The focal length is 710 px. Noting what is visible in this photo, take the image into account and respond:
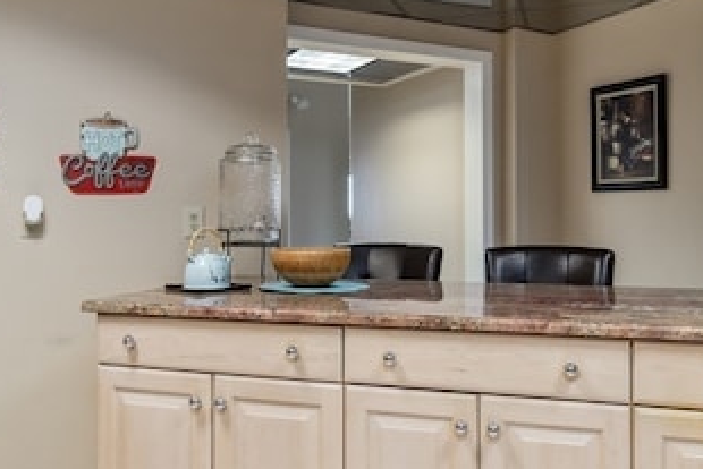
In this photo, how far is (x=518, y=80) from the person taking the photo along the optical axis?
4192 millimetres

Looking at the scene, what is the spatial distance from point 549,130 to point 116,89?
256 centimetres

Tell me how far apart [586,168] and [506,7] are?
103 cm

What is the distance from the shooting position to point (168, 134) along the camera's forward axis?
115 inches

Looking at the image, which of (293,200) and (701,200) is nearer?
(701,200)

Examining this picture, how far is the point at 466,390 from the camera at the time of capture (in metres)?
1.69

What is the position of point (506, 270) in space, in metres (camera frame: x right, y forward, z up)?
(0.61, 2.75, -0.14)

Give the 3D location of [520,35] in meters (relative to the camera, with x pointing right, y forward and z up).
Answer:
(1.00, 4.21, 1.18)

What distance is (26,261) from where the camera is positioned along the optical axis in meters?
2.69

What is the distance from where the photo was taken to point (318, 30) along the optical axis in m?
3.73

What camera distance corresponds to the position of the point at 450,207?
4.86 metres

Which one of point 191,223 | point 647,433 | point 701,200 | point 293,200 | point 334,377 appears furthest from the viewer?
point 293,200

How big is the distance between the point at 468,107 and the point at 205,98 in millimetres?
1893

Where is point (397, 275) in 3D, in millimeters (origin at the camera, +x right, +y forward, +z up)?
(193, 2910, -168)

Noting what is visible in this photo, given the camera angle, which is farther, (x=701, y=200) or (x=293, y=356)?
(x=701, y=200)

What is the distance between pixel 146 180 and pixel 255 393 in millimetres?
1292

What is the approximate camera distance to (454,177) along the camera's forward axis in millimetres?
4796

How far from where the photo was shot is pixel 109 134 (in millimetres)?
2766

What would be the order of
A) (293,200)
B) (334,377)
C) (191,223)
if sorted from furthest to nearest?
(293,200) → (191,223) → (334,377)

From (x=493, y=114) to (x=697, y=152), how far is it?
116 centimetres

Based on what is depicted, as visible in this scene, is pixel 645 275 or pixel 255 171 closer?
pixel 255 171

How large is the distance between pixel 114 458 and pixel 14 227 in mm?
1078

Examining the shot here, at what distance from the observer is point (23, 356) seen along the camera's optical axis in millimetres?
2687
